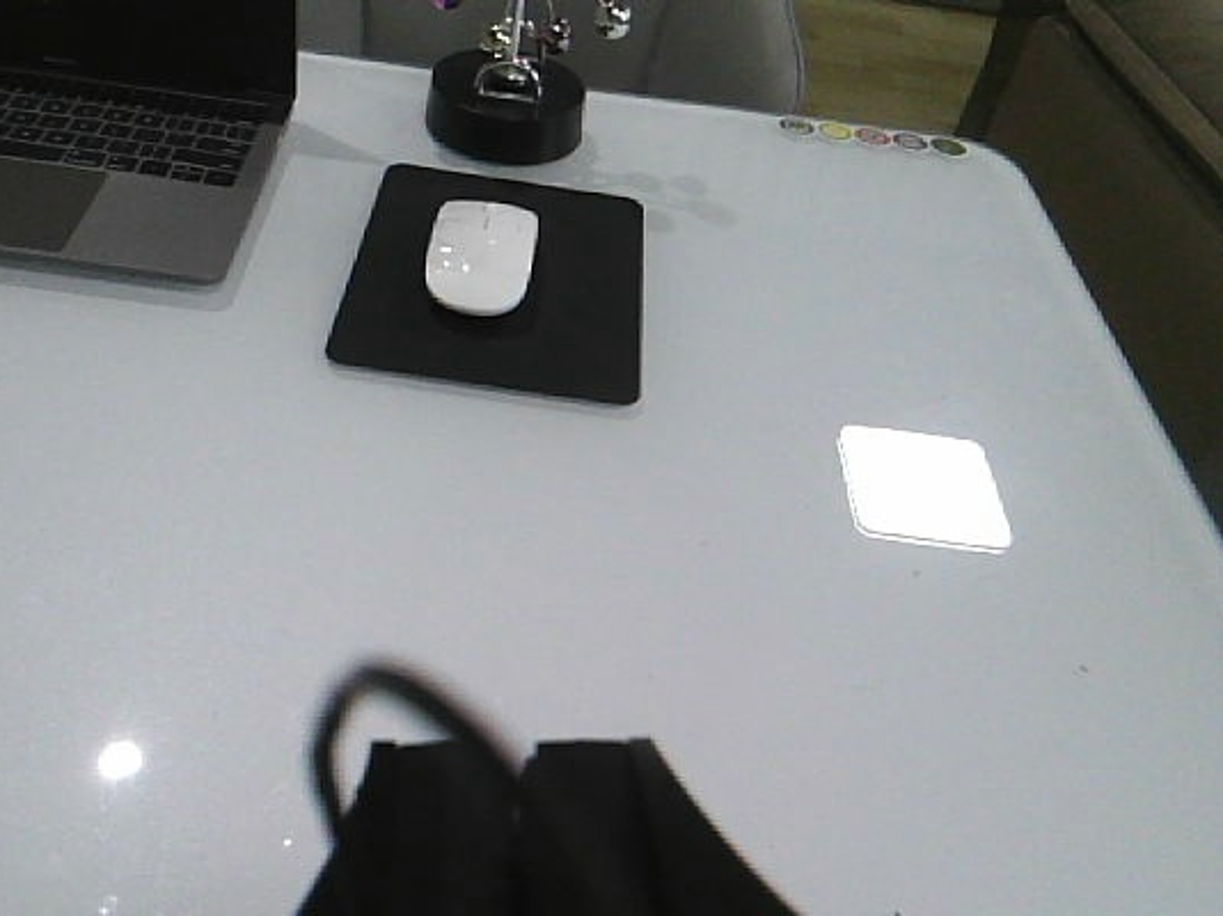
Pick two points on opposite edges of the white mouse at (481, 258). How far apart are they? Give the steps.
Real span ~ 5.6 cm
Edges: (427, 250), (529, 265)
Span in the image = sqrt((529 - 427)**2 + (265 - 250)**2) = 103 px
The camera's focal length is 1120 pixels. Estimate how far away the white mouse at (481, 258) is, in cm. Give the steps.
Distance from the camera = focal length * real span / span in the image = 1120 * 5.6 / 103 = 60.9 cm
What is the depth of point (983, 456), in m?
0.578
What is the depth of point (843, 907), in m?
0.396
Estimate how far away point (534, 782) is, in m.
0.105
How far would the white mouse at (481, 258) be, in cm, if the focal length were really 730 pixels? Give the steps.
Distance from the camera = focal length * real span / span in the image = 730 * 5.6 / 103 = 39.7 cm
